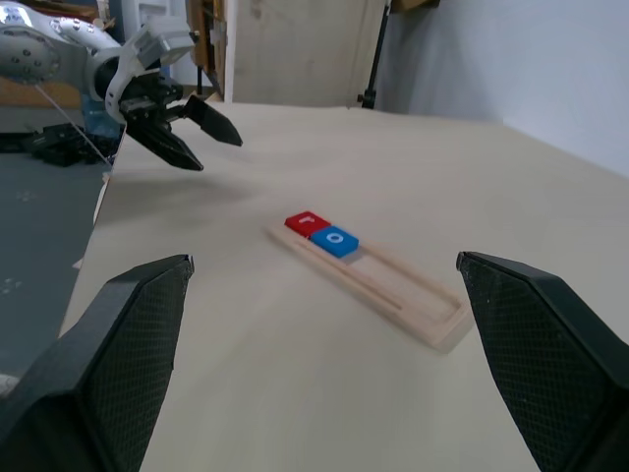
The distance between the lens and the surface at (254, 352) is 22.3 cm.
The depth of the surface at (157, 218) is 34.0 cm.
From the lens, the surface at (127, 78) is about 33.0 cm away.
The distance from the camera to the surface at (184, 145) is 37.8 cm.
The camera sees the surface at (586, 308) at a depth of 6.8 cm.
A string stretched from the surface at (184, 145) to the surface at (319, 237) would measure 16.7 cm.
